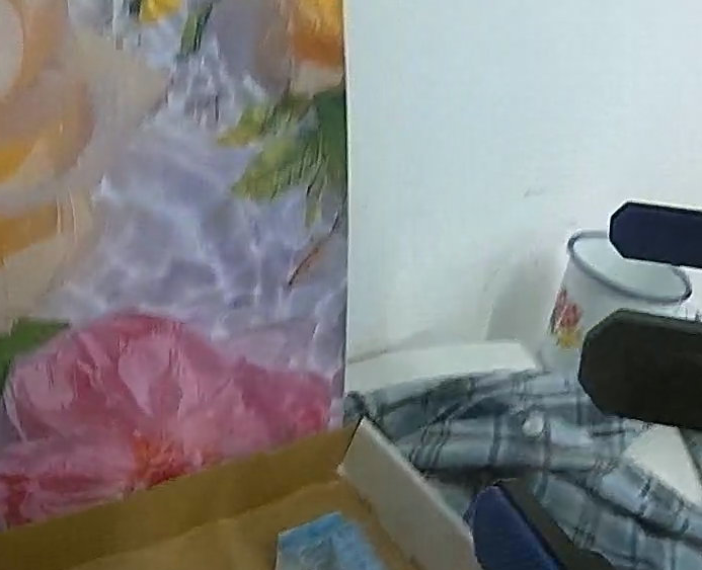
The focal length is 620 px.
- depth of the point at (502, 504) (cm): 10
- the point at (400, 112)–the point at (98, 434) distance (cm): 26
- range to the point at (527, 219) (cm): 51
- line length the point at (326, 54) to the point at (502, 504) (cm): 22
- the point at (603, 303) ↔ the point at (70, 7) distance (cm): 38
- the point at (70, 7) camera depth (cm): 20
